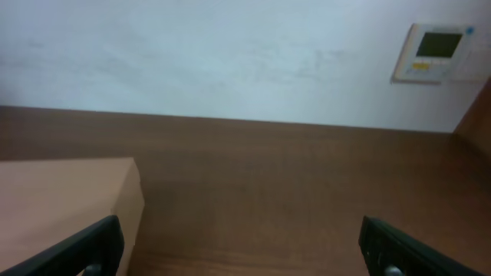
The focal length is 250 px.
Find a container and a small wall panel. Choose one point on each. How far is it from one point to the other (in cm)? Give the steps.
Container: pixel (62, 201), depth ≈ 28.0 cm
Small wall panel: pixel (433, 50), depth ≈ 55.5 cm
Offset across the image ≈ 68.9 cm
Depth offset = 55.5 - 28.0 = 27.5 cm
Distance = √(offset across the image² + depth offset²) = √(68.9² + 27.5²) = 74.2 cm
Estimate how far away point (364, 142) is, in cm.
60.9
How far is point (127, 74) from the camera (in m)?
0.626
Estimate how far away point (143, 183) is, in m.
0.453
